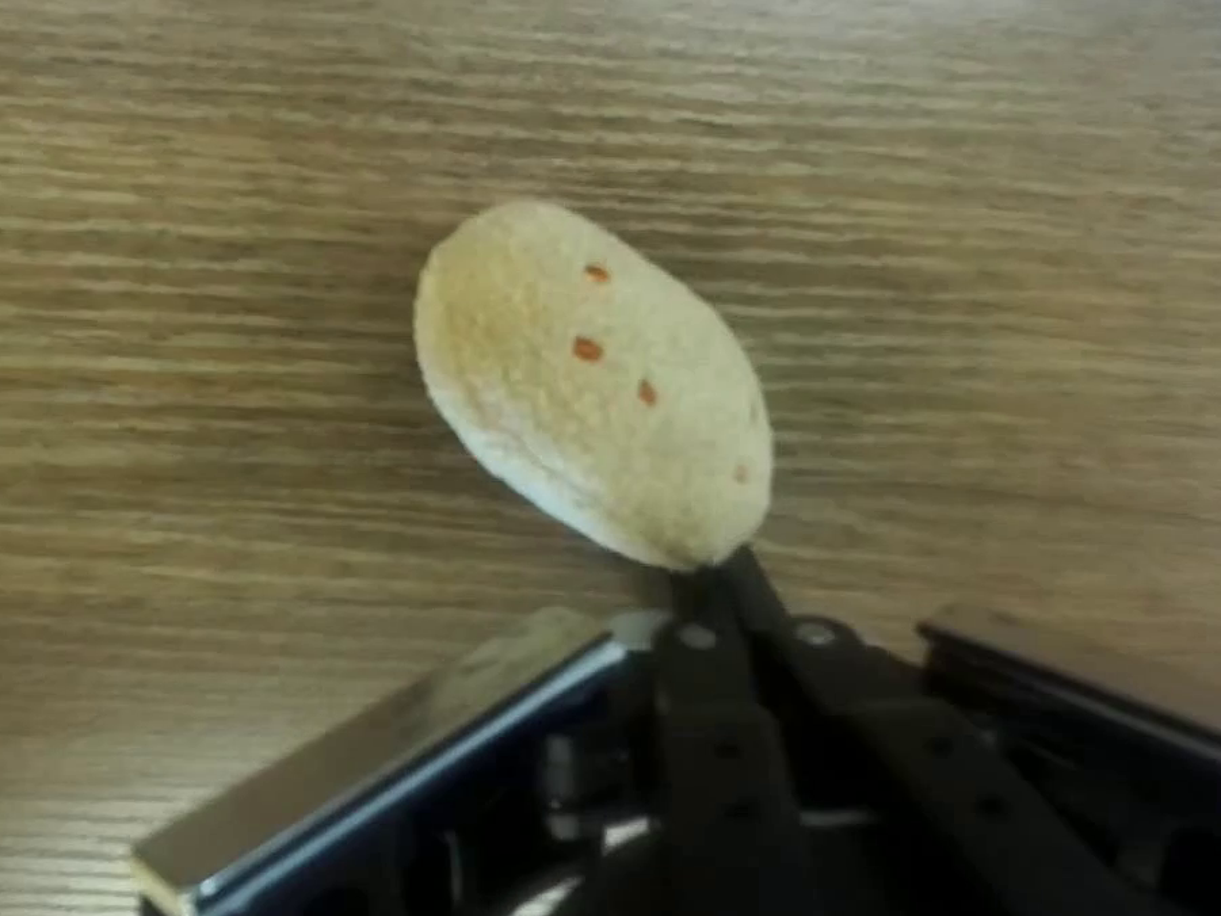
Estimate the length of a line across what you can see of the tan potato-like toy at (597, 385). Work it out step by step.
Real size: about 6.0 cm
Endpoints: (427, 265), (767, 506)
Size in pixels = sqrt((767 - 427)^2 + (506 - 265)^2) = 417 px
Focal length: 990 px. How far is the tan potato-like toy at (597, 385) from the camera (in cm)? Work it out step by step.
Distance from the camera = focal length * real size / size in pixels = 990 * 6.0 / 417 = 14.2 cm
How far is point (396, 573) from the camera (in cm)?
17.1
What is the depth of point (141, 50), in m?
0.141
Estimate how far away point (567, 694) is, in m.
0.113
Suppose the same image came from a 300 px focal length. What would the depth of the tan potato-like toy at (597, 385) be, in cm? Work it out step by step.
Distance from the camera = focal length * real size / size in pixels = 300 * 6.0 / 417 = 4.3 cm
